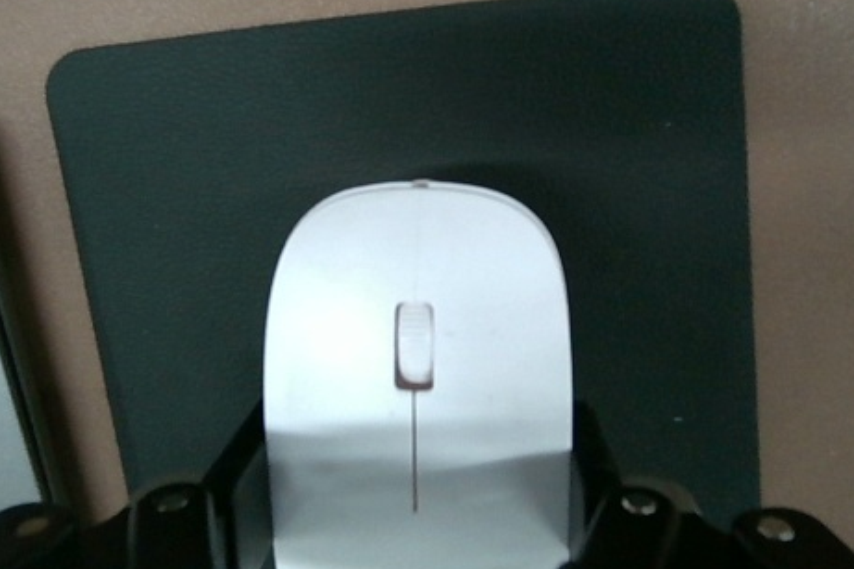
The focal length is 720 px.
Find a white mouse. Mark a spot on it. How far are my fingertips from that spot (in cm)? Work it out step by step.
Where the fingertips would meet: pixel (423, 459), depth ≈ 16.4 cm
White mouse: pixel (419, 397), depth ≈ 12.5 cm
Forward = object depth - fingertip depth = 12.5 - 16.4 = -3.9 cm
Right of the fingertips ≈ 0.2 cm
Down from the fingertips ≈ -2.6 cm
Straight-line distance = √(forward² + right² + down²) = √((-3.9)² + 0.2² + (-2.6)²) = 4.7 cm
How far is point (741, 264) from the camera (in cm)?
17.4
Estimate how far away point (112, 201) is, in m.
0.173
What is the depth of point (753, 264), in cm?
17.4
